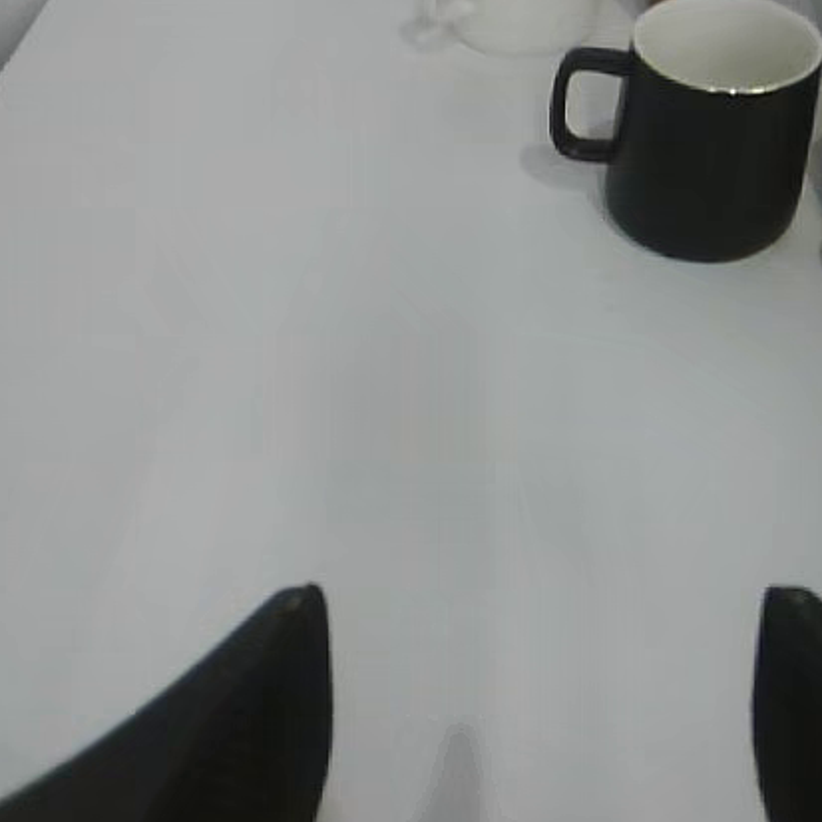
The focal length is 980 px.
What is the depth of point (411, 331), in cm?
41.5
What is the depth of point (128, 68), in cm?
55.4
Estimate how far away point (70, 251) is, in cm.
44.8
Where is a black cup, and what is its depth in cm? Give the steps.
Location: (707, 124)
Endpoints: (552, 98), (809, 142)
Span in pixels = √((809 − 552)² + (142 − 98)²) = 261 px
Physical span ≈ 11.5 cm
Distance = focal length × physical span ÷ span in pixels = 980 × 11.5 ÷ 261 = 43.2 cm
